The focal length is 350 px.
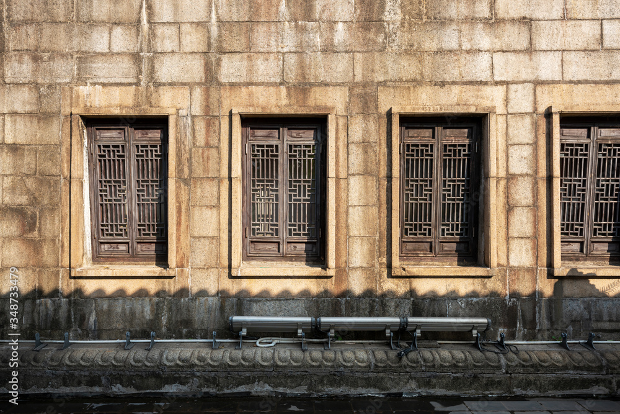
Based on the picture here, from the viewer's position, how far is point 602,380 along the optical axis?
17.3 ft

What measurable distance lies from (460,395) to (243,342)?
11.2 ft

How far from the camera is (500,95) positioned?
19.2ft

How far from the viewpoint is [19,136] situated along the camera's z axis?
5879mm

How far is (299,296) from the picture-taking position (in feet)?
19.2

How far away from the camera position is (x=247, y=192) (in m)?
6.06

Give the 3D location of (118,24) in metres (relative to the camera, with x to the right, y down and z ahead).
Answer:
(-3.20, -3.05, 5.87)

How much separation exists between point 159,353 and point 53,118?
14.0ft

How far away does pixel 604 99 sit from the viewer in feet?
19.1

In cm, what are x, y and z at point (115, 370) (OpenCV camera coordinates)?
(-294, 246, 528)

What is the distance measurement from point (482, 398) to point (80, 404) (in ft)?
19.3

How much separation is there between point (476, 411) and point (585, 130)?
16.2 ft

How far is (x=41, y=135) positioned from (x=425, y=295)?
697 cm

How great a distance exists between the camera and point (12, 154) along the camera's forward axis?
5867 mm

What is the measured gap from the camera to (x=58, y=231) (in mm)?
5875

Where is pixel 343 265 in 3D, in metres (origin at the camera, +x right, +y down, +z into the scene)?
(0.56, 0.99, 5.88)

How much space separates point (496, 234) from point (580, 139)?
222 centimetres

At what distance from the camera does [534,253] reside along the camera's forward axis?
588cm
